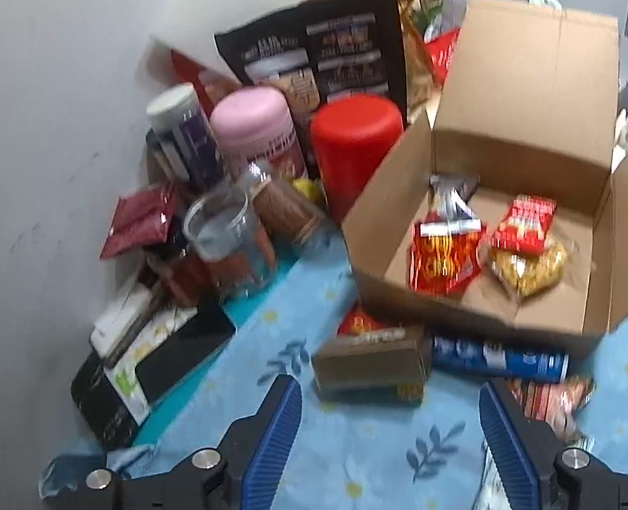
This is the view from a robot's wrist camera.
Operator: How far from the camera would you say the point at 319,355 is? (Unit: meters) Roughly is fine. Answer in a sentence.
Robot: The distance between the lens and the point at 319,355 is 0.33 m.
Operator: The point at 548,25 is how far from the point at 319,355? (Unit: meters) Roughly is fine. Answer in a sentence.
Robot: The point at 319,355 and the point at 548,25 sit about 0.52 m from each other.
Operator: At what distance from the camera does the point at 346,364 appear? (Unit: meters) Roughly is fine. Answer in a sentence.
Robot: Seen from the camera, the point at 346,364 lies at a depth of 0.32 m.
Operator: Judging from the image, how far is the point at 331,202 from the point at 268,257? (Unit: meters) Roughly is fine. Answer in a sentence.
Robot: As the crow flies, the point at 331,202 to the point at 268,257 is 0.10 m.
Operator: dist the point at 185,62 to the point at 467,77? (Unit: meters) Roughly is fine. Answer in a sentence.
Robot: The real-world distance between the point at 185,62 and the point at 467,77 is approximately 0.37 m.
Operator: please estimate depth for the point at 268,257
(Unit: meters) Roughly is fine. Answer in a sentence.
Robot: The z-distance from the camera to the point at 268,257 is 0.45 m.
